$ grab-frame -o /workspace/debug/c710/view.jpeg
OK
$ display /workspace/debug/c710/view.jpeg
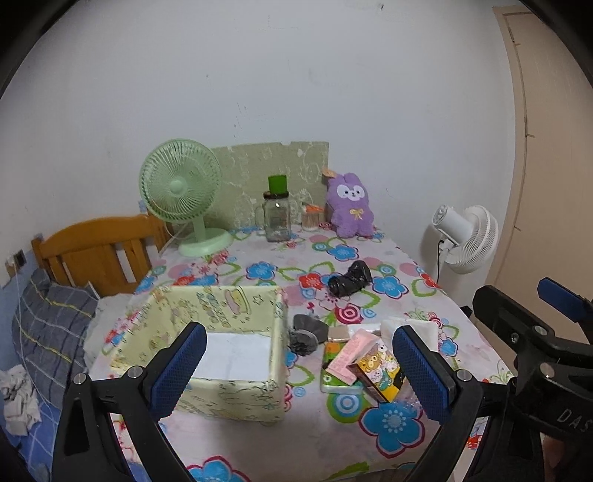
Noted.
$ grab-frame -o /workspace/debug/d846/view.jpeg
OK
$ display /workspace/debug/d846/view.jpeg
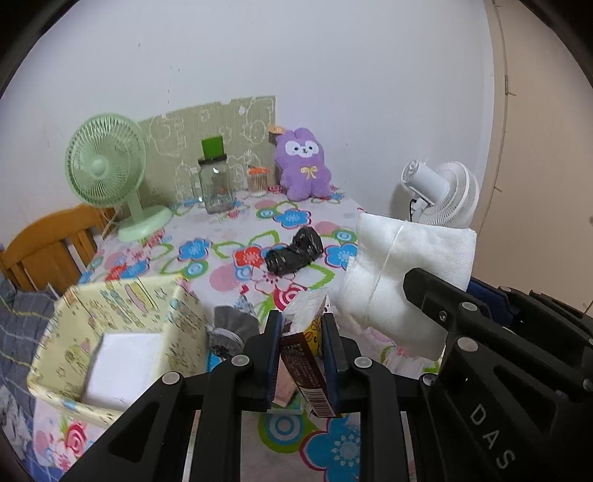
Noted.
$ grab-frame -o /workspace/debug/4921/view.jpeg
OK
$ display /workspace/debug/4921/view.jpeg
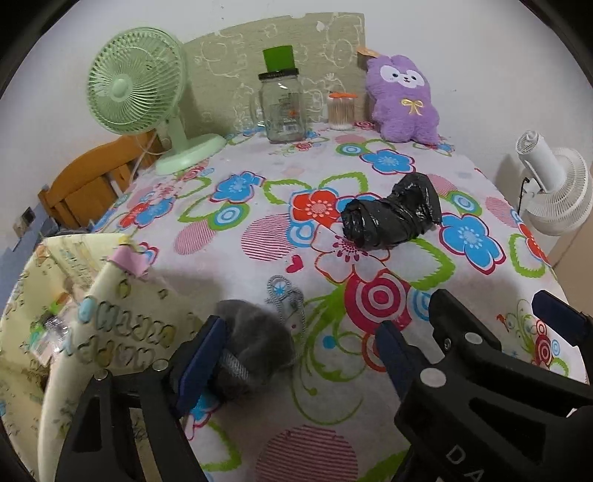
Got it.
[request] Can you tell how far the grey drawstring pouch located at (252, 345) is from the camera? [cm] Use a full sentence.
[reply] The grey drawstring pouch located at (252, 345) sits about 10.8 centimeters away.
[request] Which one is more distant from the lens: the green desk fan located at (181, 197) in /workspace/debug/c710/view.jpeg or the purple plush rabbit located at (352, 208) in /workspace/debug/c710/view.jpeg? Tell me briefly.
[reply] The purple plush rabbit is deeper.
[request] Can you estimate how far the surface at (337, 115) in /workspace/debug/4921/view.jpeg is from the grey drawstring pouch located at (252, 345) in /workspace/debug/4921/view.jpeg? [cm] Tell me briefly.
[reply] ~43.3 centimeters
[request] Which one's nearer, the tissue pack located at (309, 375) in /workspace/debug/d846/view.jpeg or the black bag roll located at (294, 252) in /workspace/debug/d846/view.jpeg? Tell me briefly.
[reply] It's the tissue pack.
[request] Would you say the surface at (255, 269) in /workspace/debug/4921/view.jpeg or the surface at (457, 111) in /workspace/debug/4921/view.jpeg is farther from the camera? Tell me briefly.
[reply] That would be the surface at (457, 111) in /workspace/debug/4921/view.jpeg.
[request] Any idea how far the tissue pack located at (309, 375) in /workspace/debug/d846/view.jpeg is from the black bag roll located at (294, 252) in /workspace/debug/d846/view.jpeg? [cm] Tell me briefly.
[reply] 24.7 centimeters
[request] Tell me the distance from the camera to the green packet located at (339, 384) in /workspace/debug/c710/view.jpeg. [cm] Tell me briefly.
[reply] Around 24.2 centimeters.
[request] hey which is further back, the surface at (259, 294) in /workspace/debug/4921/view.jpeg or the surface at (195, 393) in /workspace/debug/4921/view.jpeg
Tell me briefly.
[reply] The surface at (259, 294) in /workspace/debug/4921/view.jpeg is further.
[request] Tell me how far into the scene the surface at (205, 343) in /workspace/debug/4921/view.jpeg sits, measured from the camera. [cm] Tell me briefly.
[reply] It's roughly 8.5 centimeters from the lens.
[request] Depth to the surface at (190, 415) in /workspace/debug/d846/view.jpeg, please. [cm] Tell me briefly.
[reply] Roughly 6.1 centimeters.
